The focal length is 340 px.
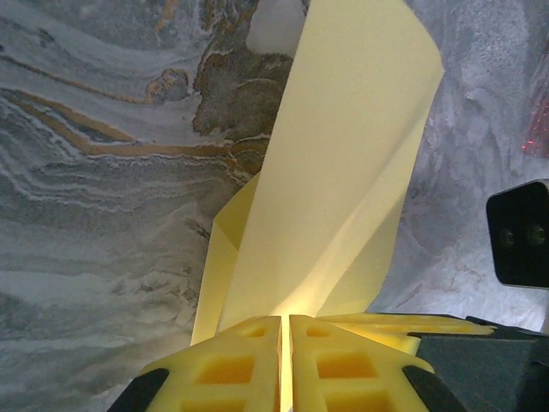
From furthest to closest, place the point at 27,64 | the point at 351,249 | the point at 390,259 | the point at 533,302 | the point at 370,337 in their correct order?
the point at 533,302
the point at 390,259
the point at 351,249
the point at 370,337
the point at 27,64

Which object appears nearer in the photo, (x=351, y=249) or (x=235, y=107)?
(x=235, y=107)

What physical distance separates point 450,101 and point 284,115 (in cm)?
9.7

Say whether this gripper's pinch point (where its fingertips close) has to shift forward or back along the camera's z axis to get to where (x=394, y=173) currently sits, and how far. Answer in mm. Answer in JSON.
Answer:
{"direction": "forward", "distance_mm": 39}

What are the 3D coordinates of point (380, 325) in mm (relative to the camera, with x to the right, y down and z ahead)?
(36, 42, 118)

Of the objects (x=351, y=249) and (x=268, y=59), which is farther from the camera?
(x=351, y=249)

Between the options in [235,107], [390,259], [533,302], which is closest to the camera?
[235,107]

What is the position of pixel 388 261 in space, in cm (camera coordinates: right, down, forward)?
(5.0, 2.5, 15.3)

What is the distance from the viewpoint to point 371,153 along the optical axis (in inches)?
4.58

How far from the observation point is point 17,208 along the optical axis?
61 mm

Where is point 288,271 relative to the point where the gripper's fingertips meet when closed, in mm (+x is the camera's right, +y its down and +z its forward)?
(2, -15, 13)

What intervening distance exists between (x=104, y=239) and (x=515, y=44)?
206 millimetres

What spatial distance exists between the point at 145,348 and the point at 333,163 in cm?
7.4

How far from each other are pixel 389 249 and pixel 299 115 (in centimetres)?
8.6

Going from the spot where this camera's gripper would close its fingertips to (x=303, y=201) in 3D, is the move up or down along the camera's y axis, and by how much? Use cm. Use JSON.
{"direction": "up", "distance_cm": 3.7}

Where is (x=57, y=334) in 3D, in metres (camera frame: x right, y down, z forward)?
(-0.048, 0.028, 0.072)

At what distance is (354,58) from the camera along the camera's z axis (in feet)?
0.312

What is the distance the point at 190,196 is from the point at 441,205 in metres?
0.137

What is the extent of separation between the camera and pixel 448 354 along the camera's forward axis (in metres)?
0.100

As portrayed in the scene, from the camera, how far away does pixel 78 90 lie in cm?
6.2

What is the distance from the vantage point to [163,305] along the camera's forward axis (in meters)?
0.087

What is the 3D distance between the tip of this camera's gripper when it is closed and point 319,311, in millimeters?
40

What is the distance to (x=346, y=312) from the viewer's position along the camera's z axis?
5.61 inches

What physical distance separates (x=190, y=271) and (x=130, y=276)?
1.5 cm

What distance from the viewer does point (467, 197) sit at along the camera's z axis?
190 millimetres

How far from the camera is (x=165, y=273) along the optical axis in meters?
0.085
